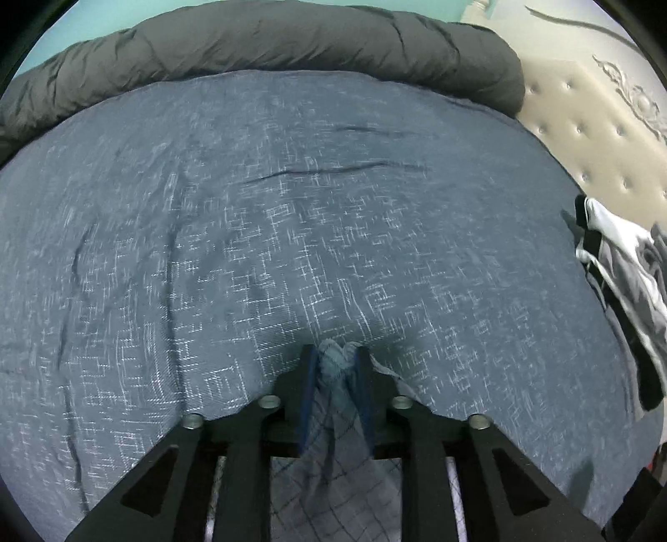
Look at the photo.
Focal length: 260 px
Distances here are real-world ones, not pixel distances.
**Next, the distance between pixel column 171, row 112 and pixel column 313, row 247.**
around 31.4 centimeters

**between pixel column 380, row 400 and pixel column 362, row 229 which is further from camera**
pixel column 362, row 229

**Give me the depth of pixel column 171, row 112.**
around 24.9 centimeters

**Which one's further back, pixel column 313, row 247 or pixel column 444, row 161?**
pixel column 444, row 161

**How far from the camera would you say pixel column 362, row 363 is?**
around 11.1 centimeters

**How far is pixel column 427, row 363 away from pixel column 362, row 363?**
around 7.8 centimeters

